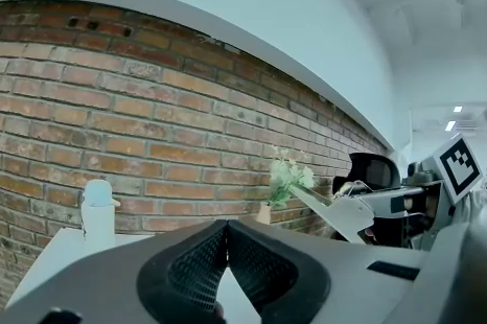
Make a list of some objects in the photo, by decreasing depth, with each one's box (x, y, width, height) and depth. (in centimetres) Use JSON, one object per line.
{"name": "green potted plant", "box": [256, 146, 59, 79], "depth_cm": 51.7}
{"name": "white bottle", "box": [82, 180, 38, 74], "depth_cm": 29.4}

